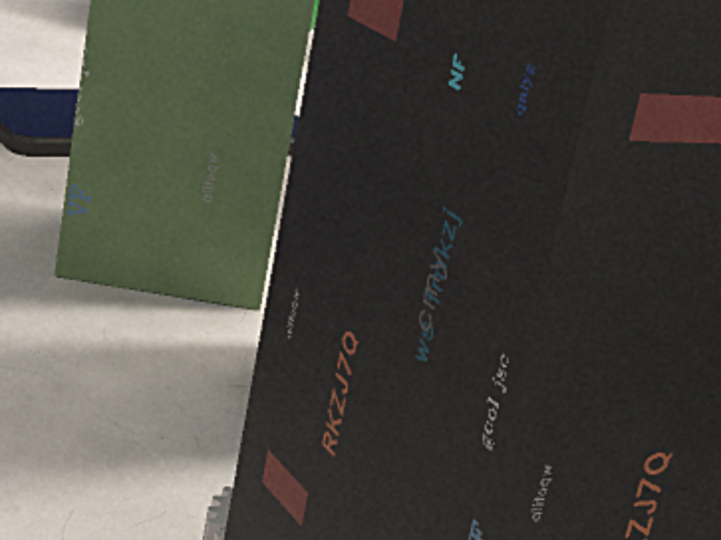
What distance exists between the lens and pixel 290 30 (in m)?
0.515

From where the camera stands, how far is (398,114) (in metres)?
0.255

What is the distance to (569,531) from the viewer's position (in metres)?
0.244

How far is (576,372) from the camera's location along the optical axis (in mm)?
233

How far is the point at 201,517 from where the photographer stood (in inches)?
16.20

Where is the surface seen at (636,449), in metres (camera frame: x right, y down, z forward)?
(0.039, 0.026, 0.244)

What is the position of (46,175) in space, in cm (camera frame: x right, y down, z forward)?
(-12.0, -3.6, 63.8)

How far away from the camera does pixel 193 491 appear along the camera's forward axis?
423 millimetres

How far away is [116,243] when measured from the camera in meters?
0.537

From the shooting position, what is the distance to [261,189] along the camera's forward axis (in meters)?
0.532

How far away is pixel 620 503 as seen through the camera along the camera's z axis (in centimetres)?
24.7
